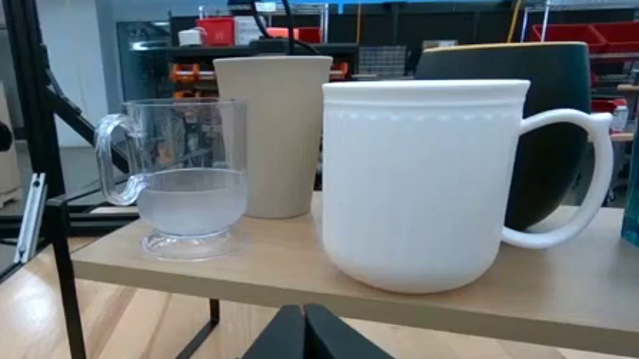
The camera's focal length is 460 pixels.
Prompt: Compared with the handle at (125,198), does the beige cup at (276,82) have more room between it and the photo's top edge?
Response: no

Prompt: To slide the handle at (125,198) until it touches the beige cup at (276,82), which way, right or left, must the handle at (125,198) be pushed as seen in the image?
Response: right

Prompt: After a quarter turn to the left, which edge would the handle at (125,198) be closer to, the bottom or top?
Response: bottom

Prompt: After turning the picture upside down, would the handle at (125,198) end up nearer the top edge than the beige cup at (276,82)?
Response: yes

